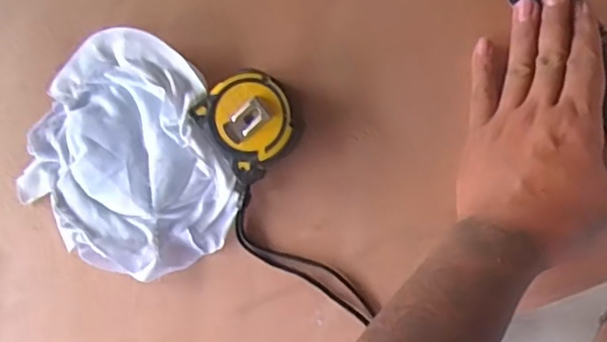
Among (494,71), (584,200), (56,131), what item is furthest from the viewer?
(56,131)

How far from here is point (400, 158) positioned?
430 mm

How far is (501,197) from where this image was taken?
0.372 metres

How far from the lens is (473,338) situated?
32.6cm

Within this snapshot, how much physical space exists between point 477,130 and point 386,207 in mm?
82

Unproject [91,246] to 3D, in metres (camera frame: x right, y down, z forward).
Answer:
(-0.160, 0.057, 0.458)

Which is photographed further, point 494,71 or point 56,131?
point 56,131

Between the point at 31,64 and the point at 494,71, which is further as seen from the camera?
the point at 31,64

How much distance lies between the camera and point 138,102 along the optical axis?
0.453m

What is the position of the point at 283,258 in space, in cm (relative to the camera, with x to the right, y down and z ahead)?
(-1.5, 6.4, 44.5)

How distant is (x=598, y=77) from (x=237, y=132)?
0.237 metres

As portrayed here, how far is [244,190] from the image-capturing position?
1.448 feet

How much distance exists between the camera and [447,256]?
0.356 m

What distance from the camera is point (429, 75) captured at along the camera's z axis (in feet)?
1.400

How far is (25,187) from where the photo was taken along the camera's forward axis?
18.74 inches

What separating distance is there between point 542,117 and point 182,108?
24.6 cm

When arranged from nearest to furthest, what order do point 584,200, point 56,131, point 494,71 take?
point 584,200, point 494,71, point 56,131

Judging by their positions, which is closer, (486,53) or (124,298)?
(486,53)

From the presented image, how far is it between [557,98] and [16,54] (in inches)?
16.12

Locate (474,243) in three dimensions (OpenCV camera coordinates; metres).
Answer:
(0.100, 0.043, 0.356)

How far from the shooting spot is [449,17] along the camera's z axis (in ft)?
1.396

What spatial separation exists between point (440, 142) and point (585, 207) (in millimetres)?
103

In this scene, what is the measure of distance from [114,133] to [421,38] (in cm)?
23.5
